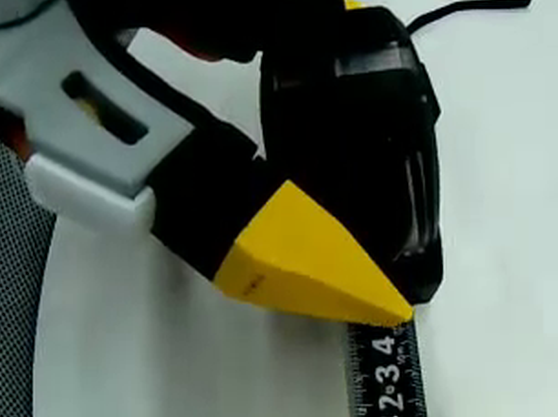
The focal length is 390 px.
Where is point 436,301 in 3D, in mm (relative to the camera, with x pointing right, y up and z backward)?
(57, -34, -128)

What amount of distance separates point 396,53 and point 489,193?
8.8 cm

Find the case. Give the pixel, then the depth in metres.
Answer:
(363, 144), 0.087 metres

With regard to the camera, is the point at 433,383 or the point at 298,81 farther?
the point at 433,383

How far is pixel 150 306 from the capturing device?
17.3cm

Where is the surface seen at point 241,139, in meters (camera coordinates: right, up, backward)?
(-0.009, 0.016, -0.087)

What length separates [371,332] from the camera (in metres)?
0.117

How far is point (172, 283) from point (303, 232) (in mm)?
112

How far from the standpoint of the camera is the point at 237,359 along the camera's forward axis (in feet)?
0.476

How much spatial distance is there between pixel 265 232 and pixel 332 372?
3.01 inches

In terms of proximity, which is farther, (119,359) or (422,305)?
(119,359)

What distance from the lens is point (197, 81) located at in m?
0.253

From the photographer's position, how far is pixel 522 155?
0.479 ft

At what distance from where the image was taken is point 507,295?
120mm

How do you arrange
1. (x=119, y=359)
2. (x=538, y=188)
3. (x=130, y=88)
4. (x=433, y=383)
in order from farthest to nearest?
(x=119, y=359), (x=538, y=188), (x=433, y=383), (x=130, y=88)

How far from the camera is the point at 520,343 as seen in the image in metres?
0.109

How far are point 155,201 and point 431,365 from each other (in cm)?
10.4

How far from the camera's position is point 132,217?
75 millimetres
